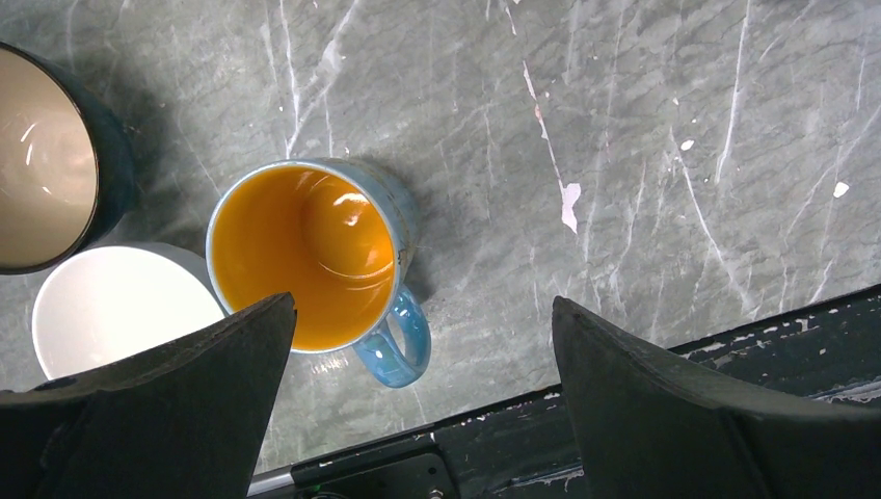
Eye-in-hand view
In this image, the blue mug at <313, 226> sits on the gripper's left.
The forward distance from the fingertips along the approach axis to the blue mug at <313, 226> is 11.8 cm.
